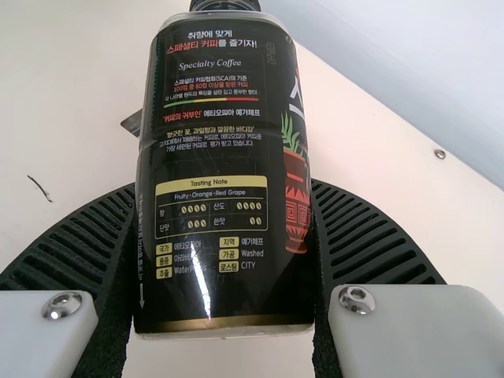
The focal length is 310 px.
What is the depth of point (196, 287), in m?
0.081
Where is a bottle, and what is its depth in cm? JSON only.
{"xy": [224, 173], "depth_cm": 8.7}
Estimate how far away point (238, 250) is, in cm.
8.3
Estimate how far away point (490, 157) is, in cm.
39.2
